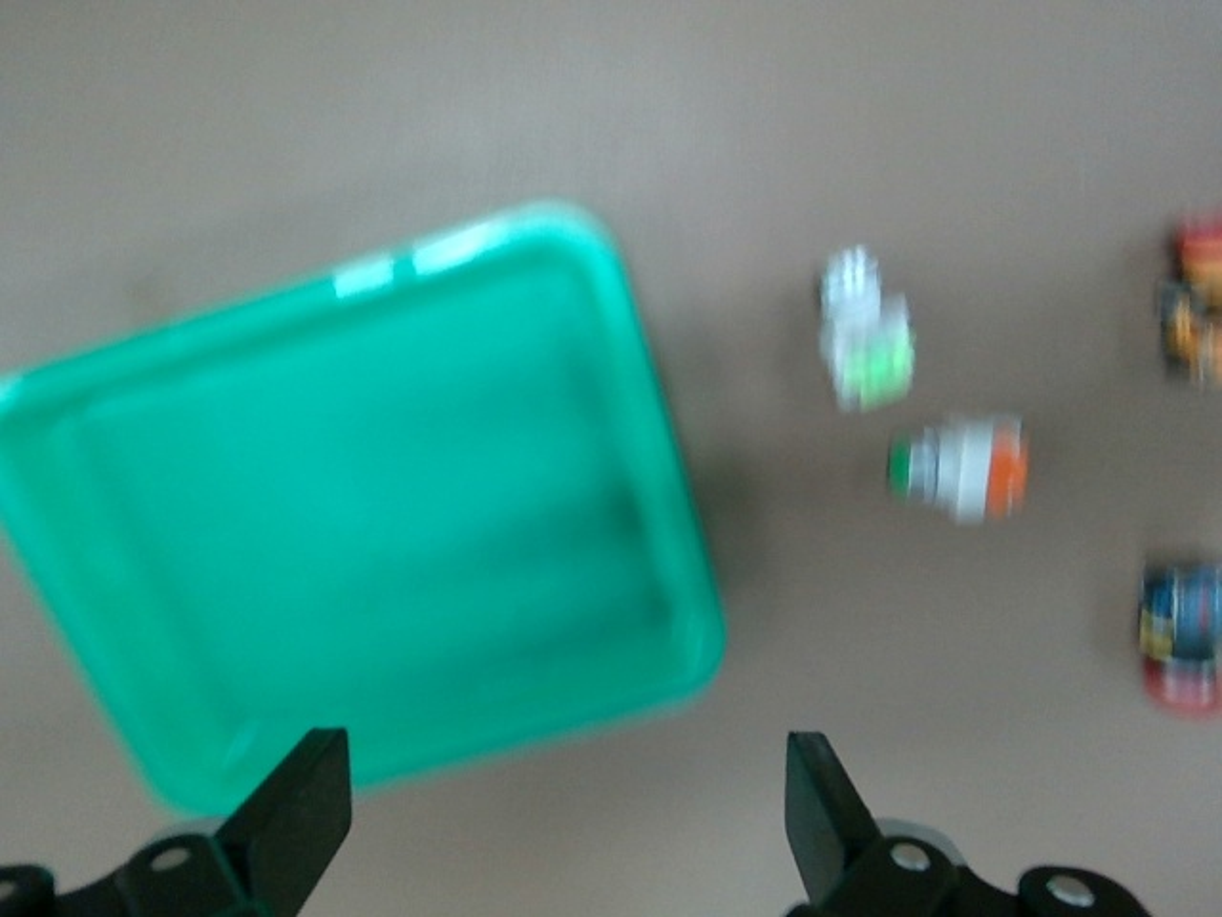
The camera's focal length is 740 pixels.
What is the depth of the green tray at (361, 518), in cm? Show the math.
True span ≈ 33.2 cm
Edges: (54, 623), (673, 432)
Apparent span = √((673 - 54)² + (623 - 432)²) = 648 px
Distance = focal length × true span / apparent span = 740 × 33.2 / 648 = 37.9 cm
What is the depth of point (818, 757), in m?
0.135
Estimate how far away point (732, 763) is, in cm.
44.6
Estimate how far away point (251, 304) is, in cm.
34.7
